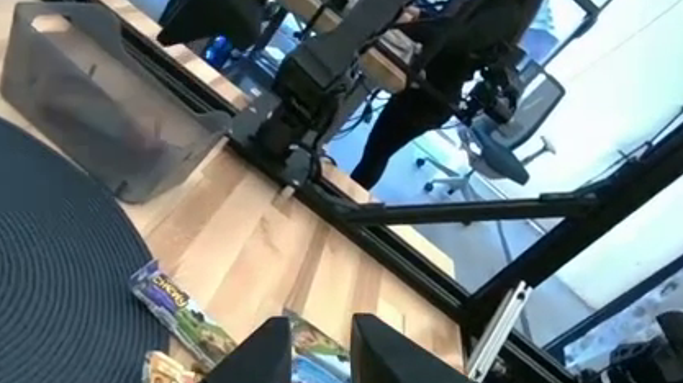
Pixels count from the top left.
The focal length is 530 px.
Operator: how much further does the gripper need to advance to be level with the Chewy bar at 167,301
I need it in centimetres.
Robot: Approximately 28.0 cm.
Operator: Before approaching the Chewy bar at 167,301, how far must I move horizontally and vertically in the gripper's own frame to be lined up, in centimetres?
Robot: Left: 9.5 cm; down: 12.6 cm.
